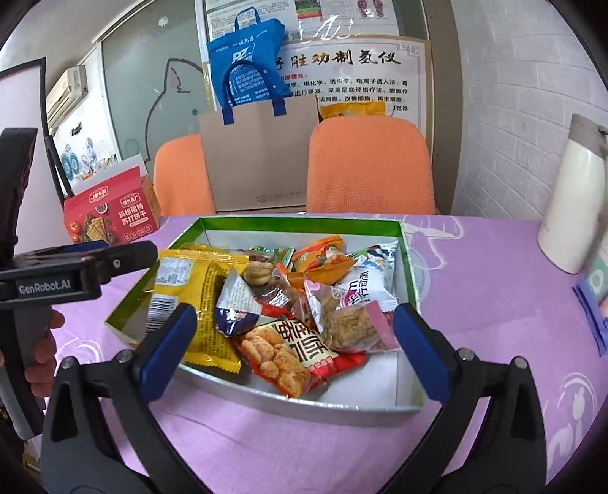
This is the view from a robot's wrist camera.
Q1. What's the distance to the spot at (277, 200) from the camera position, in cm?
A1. Around 82.4cm.

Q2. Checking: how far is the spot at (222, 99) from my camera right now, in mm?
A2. Around 711mm.

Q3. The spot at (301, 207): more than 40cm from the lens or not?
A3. Yes.

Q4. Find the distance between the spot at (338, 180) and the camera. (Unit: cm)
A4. Around 62.6cm.

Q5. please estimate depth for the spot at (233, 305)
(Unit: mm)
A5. Around 171mm.

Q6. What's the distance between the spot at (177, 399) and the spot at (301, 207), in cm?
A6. Around 72.6cm.

